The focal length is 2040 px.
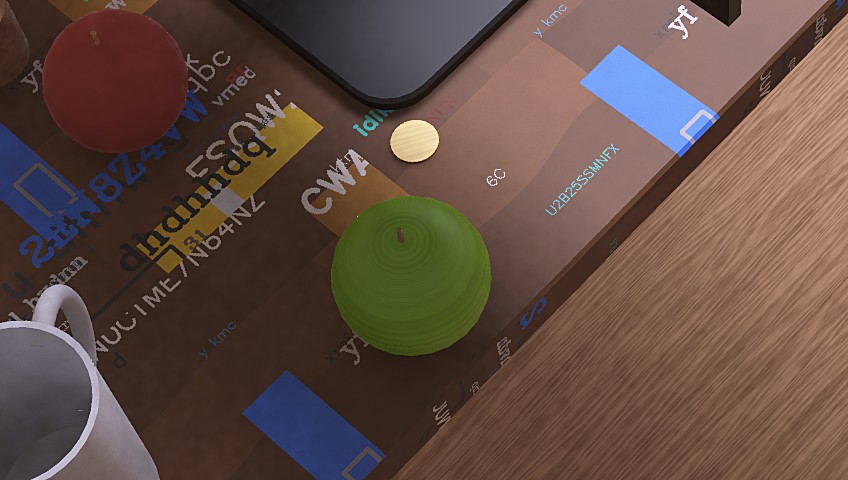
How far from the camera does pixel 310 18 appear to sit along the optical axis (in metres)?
1.04

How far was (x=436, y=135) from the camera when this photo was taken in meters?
1.01

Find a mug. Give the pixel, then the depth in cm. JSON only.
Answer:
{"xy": [62, 402], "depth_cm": 93.2}

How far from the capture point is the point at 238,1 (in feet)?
3.46

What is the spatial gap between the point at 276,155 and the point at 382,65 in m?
0.07

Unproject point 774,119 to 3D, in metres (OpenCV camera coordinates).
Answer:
(0.355, -0.122, 2.069)

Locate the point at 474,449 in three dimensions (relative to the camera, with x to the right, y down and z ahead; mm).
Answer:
(48, 199, 1936)

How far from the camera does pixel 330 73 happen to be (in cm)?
102.7

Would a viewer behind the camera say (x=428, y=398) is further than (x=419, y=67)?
No

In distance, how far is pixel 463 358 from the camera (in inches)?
37.53

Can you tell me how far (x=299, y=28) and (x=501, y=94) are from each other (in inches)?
4.34

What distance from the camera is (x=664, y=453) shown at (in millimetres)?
1912

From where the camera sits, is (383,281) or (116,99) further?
(116,99)

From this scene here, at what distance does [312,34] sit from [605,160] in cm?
16.5

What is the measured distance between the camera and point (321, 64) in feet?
3.38

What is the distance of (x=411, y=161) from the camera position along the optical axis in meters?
1.00

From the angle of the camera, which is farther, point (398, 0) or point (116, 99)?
point (398, 0)

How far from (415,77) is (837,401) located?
3.304 feet
